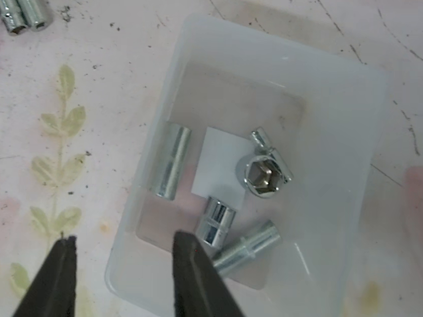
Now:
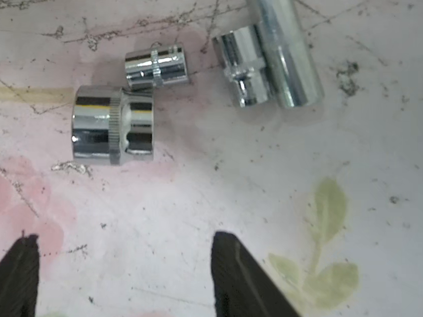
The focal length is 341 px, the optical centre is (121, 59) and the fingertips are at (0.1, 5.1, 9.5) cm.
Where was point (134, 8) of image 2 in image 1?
out of view
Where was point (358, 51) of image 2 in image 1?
[68, 0]
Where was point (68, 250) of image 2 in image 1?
out of view
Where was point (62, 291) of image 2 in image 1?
out of view
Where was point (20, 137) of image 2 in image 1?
out of view
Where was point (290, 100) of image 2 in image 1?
[34, 24]
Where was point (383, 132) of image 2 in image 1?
[85, 35]
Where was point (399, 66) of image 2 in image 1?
[87, 3]
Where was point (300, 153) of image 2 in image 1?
[49, 56]
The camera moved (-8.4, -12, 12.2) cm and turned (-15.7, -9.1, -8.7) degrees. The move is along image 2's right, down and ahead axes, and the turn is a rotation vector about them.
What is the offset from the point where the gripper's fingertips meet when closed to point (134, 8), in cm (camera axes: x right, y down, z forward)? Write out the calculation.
Same point in image 1: out of view, so can't triangulate
Depth ≈ 16.0 cm
Right of the camera = (x - centre x) * depth / focal length = (134 - 121) * 16.0 / 341 = 0.6 cm
Down from the camera = (y - centre y) * depth / focal length = (8 - 59) * 16.0 / 341 = -2.4 cm
From the fingertips = (right, down, depth) - fingertips = (0.6, -2.4, 16.0) - (0.1, 5.1, 9.5) = (0.5, -7.5, 6.5) cm
Would the fingertips close on that exact spot? no
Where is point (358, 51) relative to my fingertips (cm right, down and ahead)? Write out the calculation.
Same point in image 1: (68, 0)
Lens distortion: small
Corrected for the turn = (68, 0) rotated by (15.7, 9.1, 8.7) degrees = (138, -106)
Shift in x = 138 - 358 = -220 px
Pixels from centre = 138 - 121 = 17 px
Depth = (focal length * move right - pixels from centre * move ahead) / shift = (341 * (-8.4) - 17 * 12.2) / (-220) = (-2864.4 - 207.4) / (-220) = -3071.8 / (-220) = 14.0 cm
Right of the camera = (x - centre x) * depth / focal length = (358 - 121) * 14.0 / 341 = 9.7 cm
Down from the camera = (y - centre y) * depth / focal length = (51 - 59) * 14.0 / 341 = -0.3 cm
From the fingertips = (right, down, depth) - fingertips = (9.7, -0.3, 14.0) - (0.1, 5.1, 9.5) = (9.6, -5.4, 4.5) cm
Would the fingertips close on that exact spot? no
